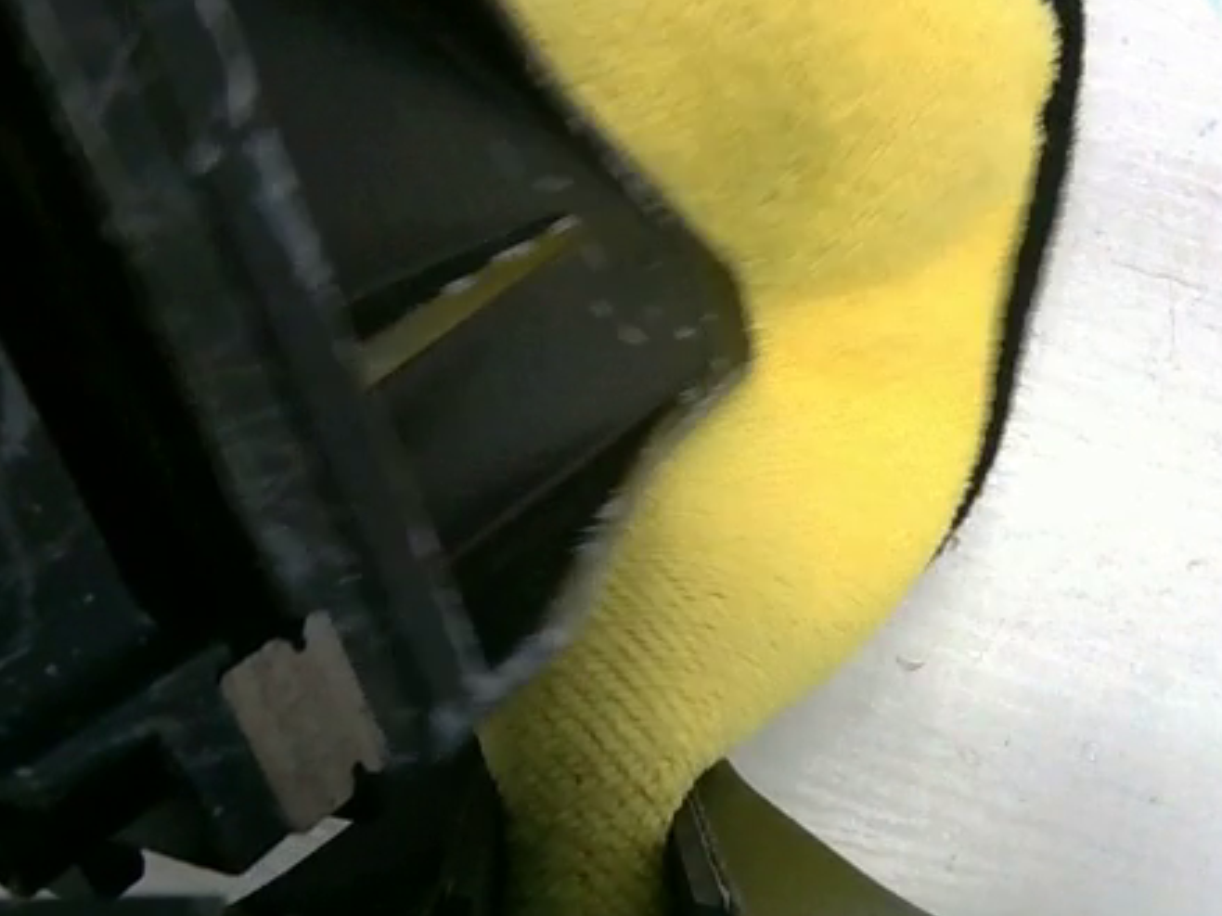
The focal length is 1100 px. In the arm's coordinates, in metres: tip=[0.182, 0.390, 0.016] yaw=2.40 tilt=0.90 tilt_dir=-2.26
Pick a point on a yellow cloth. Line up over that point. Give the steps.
Yellow cloth: pixel (825, 73)
Where the gripper would land: (585, 722)
Offset right in the image ≈ 0.028 m
Offset up in the image ≈ 0.069 m
Image right, in the arm's axes = (cos(yaw), sin(yaw)) = (cos(2.40), sin(2.40)) = (-0.737, 0.675)
Image up, in the arm's axes = (-sin(yaw), cos(yaw)) = (-0.675, -0.737)
Move = offset right × image right + offset up × image up = 0.028 × (-0.737, 0.675) + 0.069 × (-0.675, -0.737) = (-0.067, -0.032) m
New position = tip + move = (0.182, 0.390) + (-0.067, -0.032) = (0.115, 0.358) m
Distance to move = √((-0.067)² + (-0.032)²) = 0.074 m
Lined up already (within 0.02 m)? 0.074 ≥ 0.02, so no
